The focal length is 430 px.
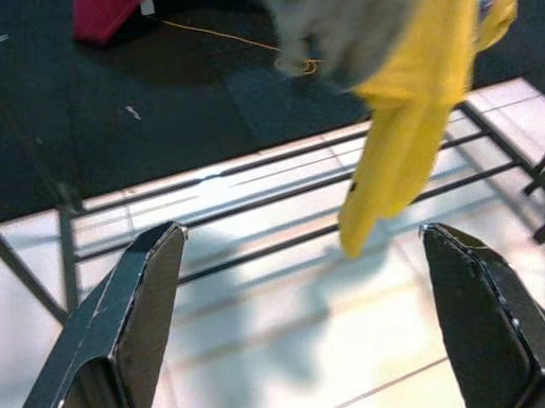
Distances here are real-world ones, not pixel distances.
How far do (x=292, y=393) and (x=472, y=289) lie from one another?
71.6cm

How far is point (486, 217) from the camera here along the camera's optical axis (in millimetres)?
933

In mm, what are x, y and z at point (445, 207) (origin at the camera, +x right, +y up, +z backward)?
(383, -7, -947)

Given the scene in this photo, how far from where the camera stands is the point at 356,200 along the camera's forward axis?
2.069ft

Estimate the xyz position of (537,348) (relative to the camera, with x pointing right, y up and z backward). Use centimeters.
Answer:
(4.2, -2.3, -6.9)

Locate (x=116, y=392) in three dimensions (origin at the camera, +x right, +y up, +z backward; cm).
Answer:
(-2.6, -3.1, -7.1)

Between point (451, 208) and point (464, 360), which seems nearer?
point (464, 360)

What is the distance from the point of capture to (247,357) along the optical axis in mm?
768

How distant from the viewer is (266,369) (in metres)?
0.758

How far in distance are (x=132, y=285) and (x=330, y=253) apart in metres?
0.820

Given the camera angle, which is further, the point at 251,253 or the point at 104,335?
the point at 251,253

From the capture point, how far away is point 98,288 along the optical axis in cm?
8.1

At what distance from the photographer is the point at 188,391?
73.1 centimetres

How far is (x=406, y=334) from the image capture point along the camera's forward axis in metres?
0.796

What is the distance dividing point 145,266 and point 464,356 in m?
0.065

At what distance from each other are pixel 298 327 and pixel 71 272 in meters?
0.431

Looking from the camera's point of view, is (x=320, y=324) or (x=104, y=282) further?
(x=320, y=324)

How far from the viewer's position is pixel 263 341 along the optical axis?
30.83 inches

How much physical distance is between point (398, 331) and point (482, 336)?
2.533 feet

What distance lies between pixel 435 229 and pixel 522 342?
0.138 ft

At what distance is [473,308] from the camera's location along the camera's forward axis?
85 millimetres
